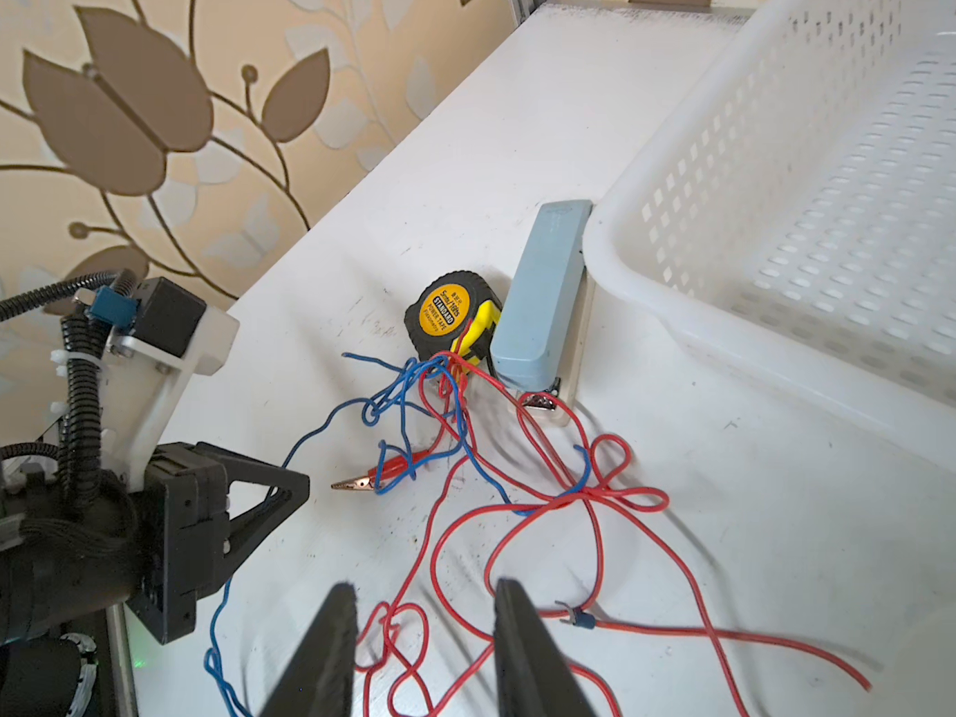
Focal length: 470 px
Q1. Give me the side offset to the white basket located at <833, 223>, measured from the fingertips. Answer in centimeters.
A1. Estimate: 24.9 cm right.

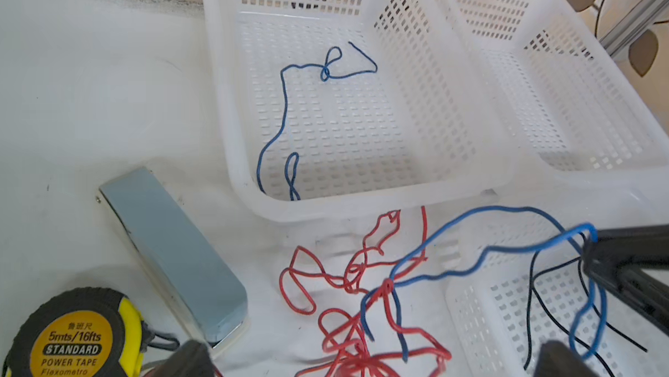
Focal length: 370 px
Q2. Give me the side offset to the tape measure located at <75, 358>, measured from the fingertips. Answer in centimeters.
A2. Estimate: 18.2 cm left.

